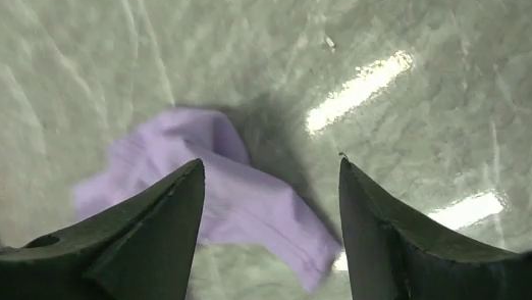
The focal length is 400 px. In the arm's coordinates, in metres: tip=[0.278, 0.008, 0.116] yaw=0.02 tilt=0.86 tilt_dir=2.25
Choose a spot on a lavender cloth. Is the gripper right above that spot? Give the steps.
Lavender cloth: pixel (252, 207)
Spot straight below the gripper: (383, 119)
Error right in the image ~ -0.089 m
Error up in the image ~ -0.074 m
Image right, in the arm's axes = (cos(yaw), sin(yaw)) = (cos(0.02), sin(0.02)) = (1.000, 0.020)
Image up, in the arm's axes = (-sin(yaw), cos(yaw)) = (-0.020, 1.000)
Move = error right * image right + error up * image up = -0.089 * (1.000, 0.020) + (-0.074) * (-0.020, 1.000) = (-0.088, -0.076) m
Goal = tip + move = (0.278, 0.008) + (-0.088, -0.076) = (0.190, -0.068) m
Length of the move = sqrt((-0.088)**2 + (-0.076)**2) = 0.116 m
Lined up (within 0.02 m)? 0.116 >= 0.02, so no
